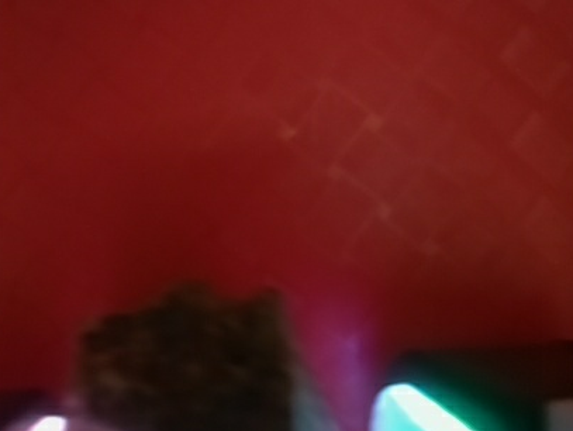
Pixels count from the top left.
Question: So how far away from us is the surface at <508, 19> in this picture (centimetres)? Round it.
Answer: approx. 7 centimeters

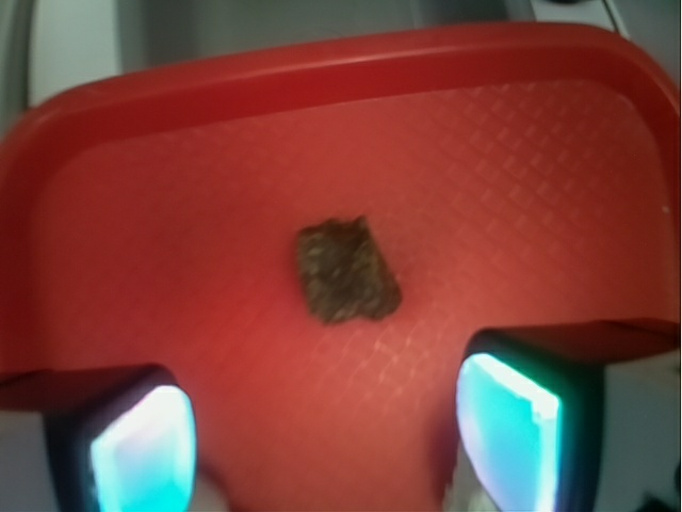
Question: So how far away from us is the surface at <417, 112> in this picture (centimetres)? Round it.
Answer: approx. 13 centimeters

